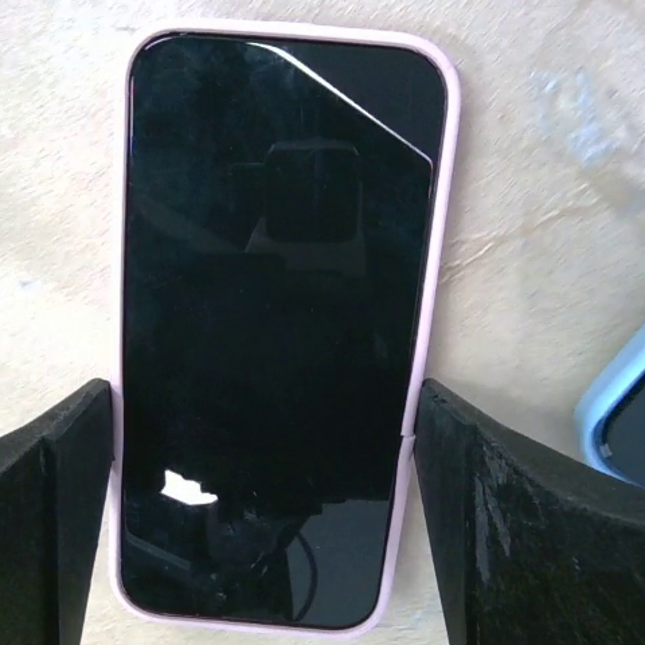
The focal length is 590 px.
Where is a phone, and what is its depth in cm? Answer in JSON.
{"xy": [290, 120], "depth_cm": 13.0}
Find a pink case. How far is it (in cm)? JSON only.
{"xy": [278, 30], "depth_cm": 12.8}
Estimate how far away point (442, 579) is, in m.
0.122
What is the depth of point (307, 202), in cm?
13.3
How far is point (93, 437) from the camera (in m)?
0.124
